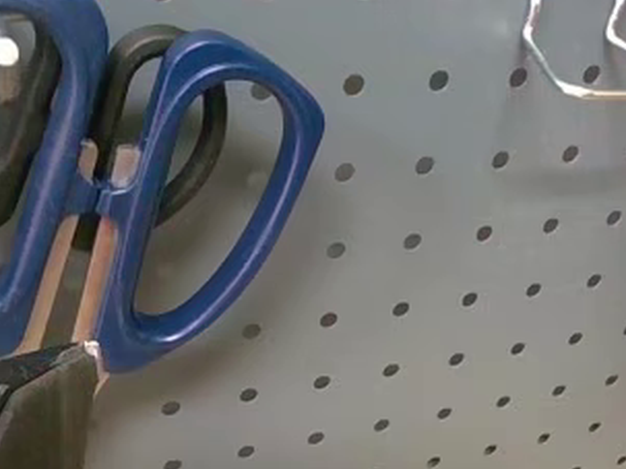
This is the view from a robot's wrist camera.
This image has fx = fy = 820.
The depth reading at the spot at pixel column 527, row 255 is 26 cm.
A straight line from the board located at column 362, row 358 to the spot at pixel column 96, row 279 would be 11 cm long.
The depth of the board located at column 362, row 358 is 25 cm.
